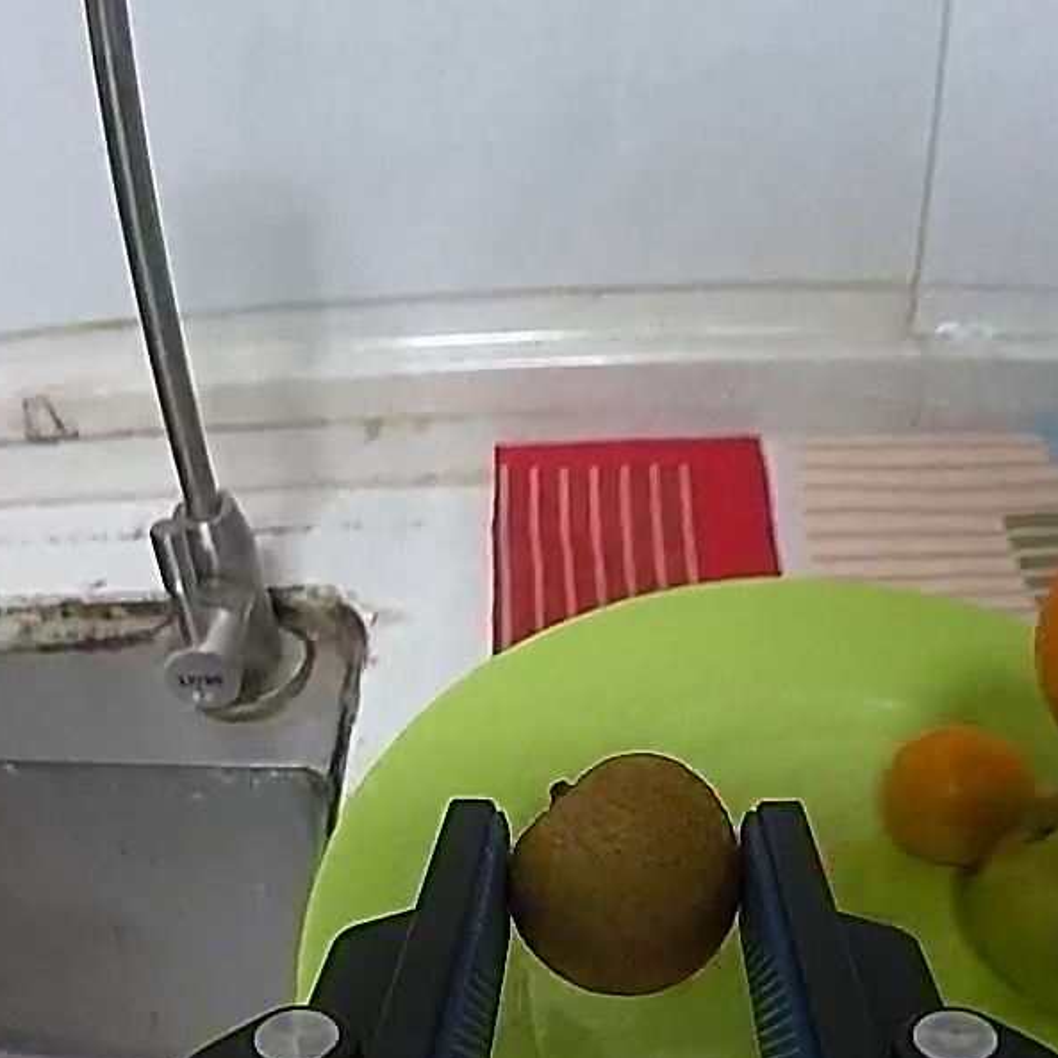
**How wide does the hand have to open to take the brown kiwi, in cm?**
2.4 centimetres.

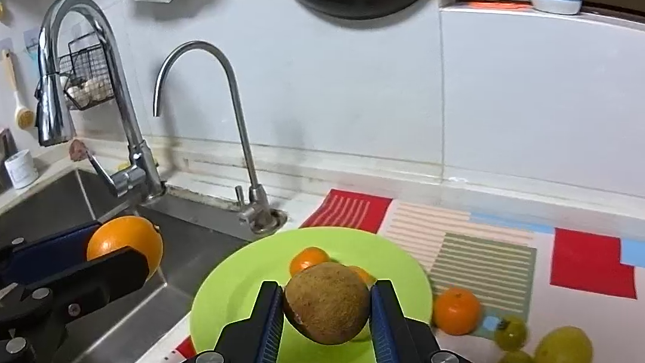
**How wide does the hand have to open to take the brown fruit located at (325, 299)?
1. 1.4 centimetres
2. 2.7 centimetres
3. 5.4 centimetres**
2

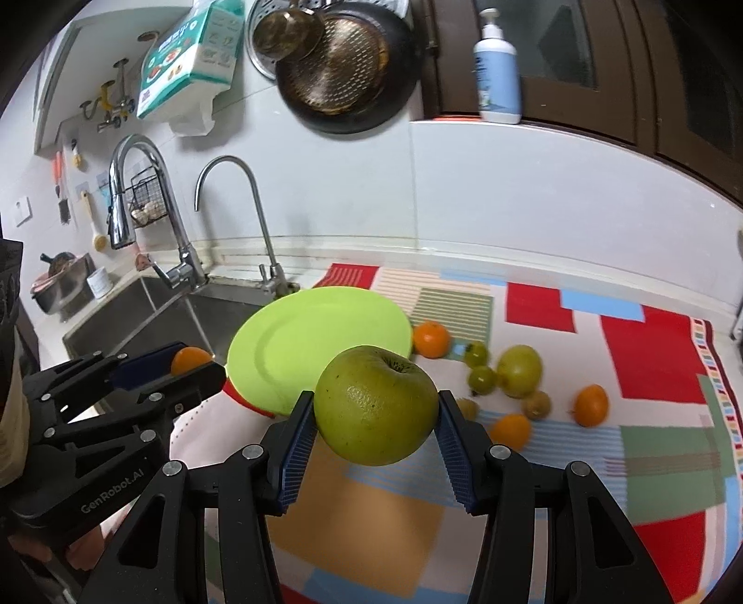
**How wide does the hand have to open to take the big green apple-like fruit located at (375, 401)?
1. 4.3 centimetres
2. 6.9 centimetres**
1

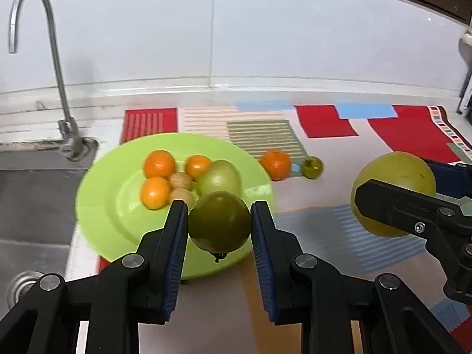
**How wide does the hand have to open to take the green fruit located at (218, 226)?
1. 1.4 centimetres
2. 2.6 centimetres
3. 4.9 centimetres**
2

